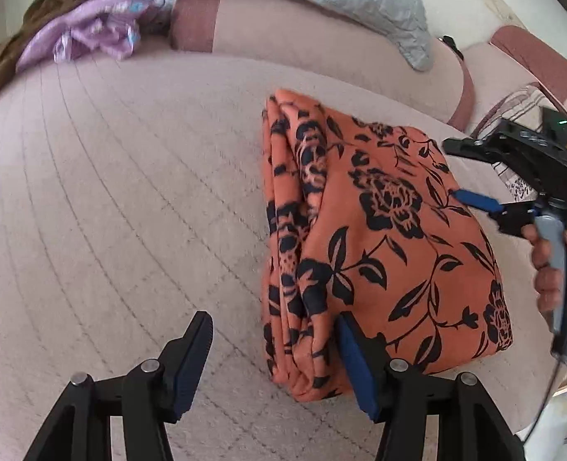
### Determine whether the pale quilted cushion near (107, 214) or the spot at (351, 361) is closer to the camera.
spot at (351, 361)

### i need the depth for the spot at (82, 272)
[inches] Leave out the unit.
5.3

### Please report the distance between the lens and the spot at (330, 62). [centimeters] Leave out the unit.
41.3

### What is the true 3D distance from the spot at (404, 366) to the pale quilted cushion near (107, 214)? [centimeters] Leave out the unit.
20.6

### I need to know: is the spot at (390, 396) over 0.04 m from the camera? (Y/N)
Y.

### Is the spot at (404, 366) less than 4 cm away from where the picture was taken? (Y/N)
N.

